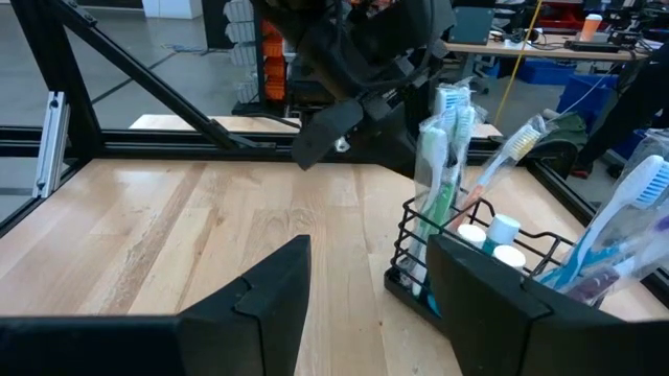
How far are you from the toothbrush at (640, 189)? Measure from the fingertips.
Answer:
17.2 centimetres
